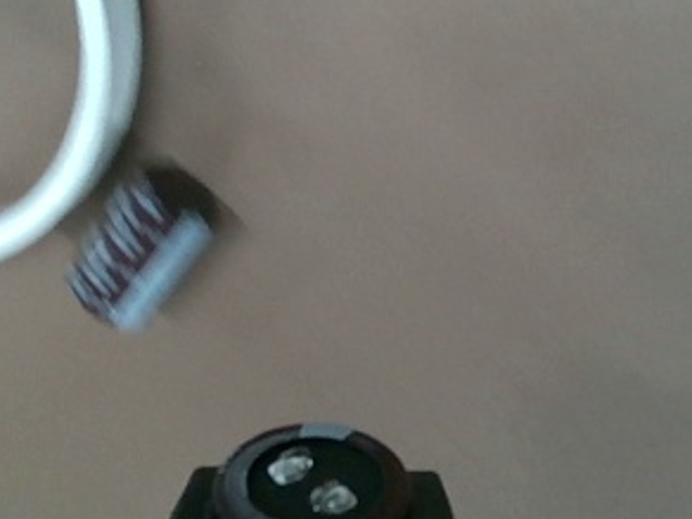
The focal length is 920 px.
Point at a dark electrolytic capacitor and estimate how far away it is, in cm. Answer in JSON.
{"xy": [155, 226], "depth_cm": 27.3}
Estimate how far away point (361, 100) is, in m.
0.279
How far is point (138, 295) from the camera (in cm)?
28.4
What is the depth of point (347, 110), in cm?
28.0
